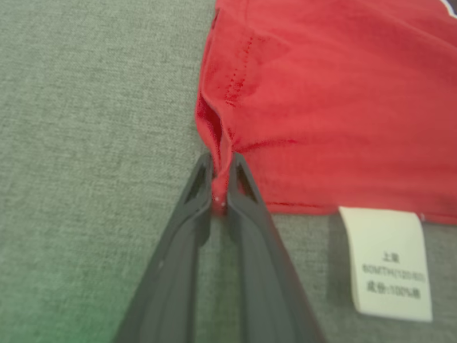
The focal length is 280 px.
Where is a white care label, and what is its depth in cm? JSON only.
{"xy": [382, 294], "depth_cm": 8.1}
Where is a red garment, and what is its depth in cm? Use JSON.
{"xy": [392, 71], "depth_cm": 14.1}
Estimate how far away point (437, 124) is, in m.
0.12
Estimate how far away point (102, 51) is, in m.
0.13
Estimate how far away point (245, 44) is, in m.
0.14
